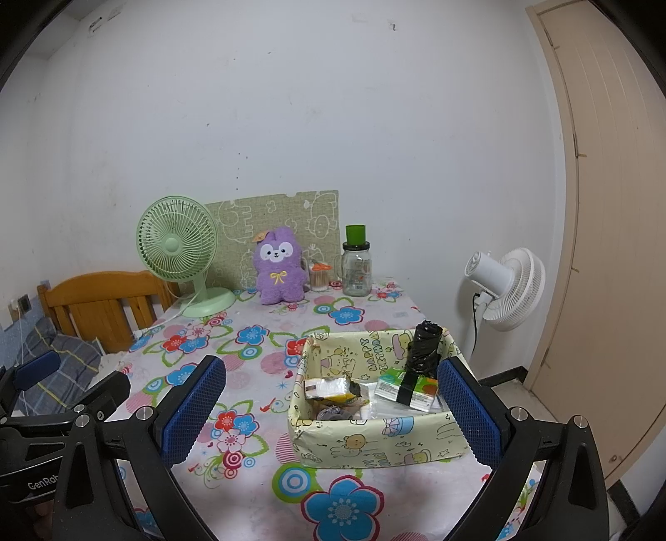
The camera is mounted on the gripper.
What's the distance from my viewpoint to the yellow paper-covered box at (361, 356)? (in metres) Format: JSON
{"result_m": 0.343}
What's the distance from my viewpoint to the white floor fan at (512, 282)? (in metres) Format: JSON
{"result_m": 0.658}
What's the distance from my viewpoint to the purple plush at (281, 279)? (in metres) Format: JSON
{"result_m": 0.660}
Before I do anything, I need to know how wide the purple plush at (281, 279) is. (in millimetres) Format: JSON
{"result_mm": 124}
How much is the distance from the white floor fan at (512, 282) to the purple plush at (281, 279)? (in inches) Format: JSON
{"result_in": 27.4}
